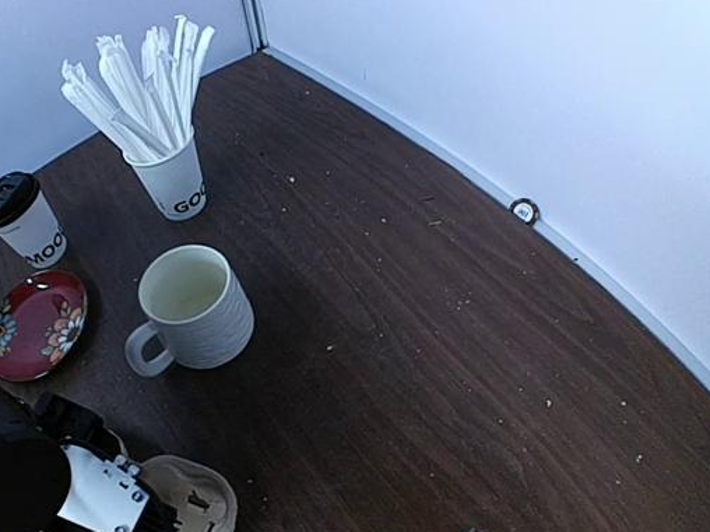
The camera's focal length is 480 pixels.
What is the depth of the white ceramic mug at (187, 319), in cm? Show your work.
Physical size ~ 11.9 cm
Edges: (177, 248), (194, 368)
Size in the image = sqrt((194 - 177)**2 + (368 - 248)**2) = 121 px
Distance = focal length * physical size / size in the image = 480 * 11.9 / 121 = 47.2 cm
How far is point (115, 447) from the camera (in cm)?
30.9
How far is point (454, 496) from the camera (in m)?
0.380
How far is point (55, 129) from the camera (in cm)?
73.4
